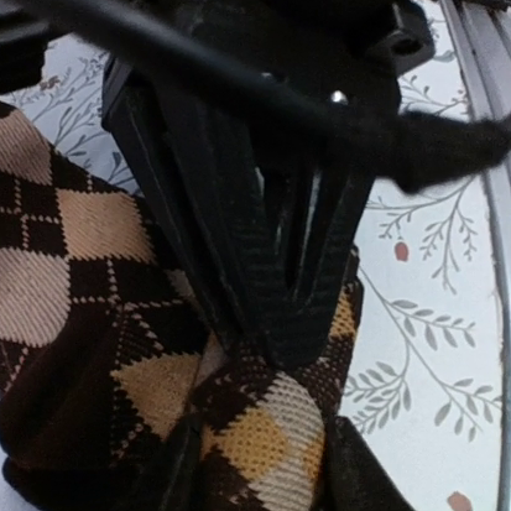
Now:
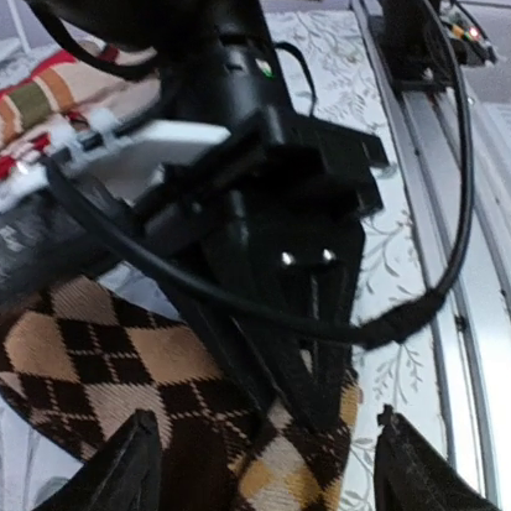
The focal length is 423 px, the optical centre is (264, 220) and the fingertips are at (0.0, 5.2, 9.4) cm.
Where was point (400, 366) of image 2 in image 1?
[452, 230]
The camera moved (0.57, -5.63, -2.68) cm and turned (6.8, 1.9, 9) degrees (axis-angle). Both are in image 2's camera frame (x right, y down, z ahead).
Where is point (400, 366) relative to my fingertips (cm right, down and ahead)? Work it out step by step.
Same point in image 1: (452, 230)
Lens distortion: too large to triangulate
Depth by eye ≈ 17.9 cm
Right of the camera ≈ 6.2 cm
Down from the camera ≈ 6.7 cm
From the fingertips = (right, down, depth) - fingertips = (6.2, 6.7, 17.9) - (0.0, 5.2, 9.4) = (6.2, 1.5, 8.5) cm
Would closing now pinch that exact spot? no
